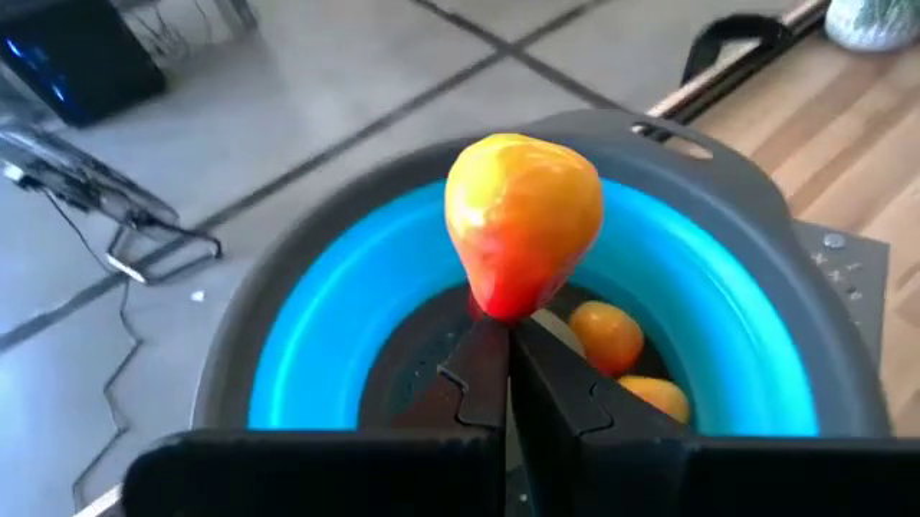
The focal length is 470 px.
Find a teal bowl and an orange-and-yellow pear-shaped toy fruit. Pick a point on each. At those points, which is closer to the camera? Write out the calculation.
Teal bowl: at (726, 352), depth ≈ 16.9 cm
Orange-and-yellow pear-shaped toy fruit: at (523, 217), depth ≈ 8.5 cm
Comparison: 8.5 < 16.9
Closer: orange-and-yellow pear-shaped toy fruit
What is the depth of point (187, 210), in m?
1.746
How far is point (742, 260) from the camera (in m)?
0.163
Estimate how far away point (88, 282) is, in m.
1.593
